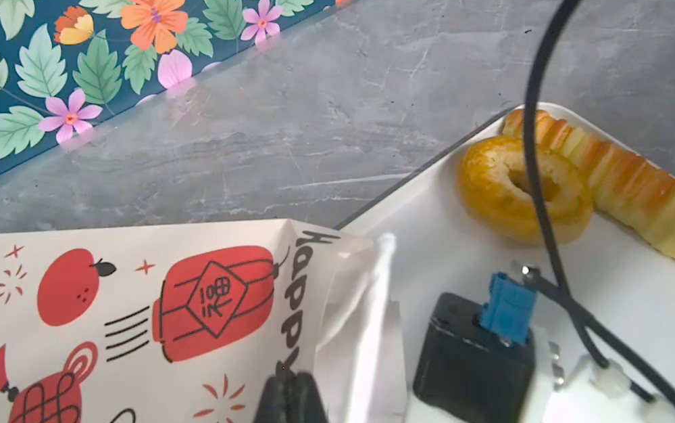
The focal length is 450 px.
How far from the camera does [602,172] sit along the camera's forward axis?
14.79 inches

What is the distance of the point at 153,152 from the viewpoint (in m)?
0.432

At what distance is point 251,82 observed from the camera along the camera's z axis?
483 mm

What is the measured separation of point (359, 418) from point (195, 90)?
0.447m

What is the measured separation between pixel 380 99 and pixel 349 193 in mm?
117

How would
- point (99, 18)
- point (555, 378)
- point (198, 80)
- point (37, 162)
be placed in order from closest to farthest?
1. point (555, 378)
2. point (99, 18)
3. point (37, 162)
4. point (198, 80)

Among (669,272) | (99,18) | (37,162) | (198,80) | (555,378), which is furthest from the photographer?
(198,80)

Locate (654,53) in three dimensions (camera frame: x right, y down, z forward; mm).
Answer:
(330, -158, 492)

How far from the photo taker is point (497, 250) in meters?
0.370

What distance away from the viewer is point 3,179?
42.5 centimetres

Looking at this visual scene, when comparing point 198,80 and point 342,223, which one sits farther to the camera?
point 198,80

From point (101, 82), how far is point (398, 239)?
1.123 feet

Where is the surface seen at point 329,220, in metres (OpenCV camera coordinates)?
(-0.010, 0.005, 0.390)

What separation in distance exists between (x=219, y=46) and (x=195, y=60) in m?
0.034

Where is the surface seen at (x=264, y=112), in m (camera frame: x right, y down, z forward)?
(-0.079, -0.098, 0.460)

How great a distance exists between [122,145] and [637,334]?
0.452 metres

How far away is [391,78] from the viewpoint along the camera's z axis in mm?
482

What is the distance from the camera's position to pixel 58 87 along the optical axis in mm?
424

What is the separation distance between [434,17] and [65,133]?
1.452 feet

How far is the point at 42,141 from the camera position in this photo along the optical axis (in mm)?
447

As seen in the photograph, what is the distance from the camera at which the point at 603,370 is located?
0.577 feet

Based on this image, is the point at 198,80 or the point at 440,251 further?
the point at 198,80

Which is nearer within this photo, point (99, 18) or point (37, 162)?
point (99, 18)
